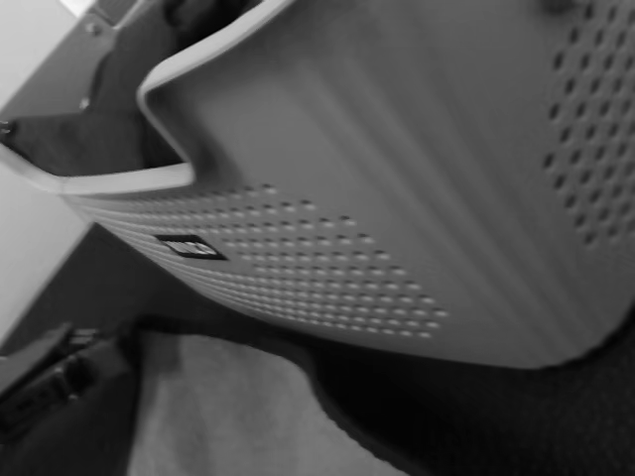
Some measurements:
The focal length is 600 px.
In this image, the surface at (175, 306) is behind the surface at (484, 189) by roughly 12.5 in.
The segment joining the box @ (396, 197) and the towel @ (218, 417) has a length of 9.7 in.
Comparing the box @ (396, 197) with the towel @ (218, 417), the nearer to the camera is the box.
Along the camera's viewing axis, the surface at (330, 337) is 13.5 in out.
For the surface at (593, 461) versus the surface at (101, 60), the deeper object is the surface at (101, 60).
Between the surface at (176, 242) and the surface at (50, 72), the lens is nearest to the surface at (176, 242).
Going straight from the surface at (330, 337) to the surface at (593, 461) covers 6.0 in.
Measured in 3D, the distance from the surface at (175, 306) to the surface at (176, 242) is 8.0 in.
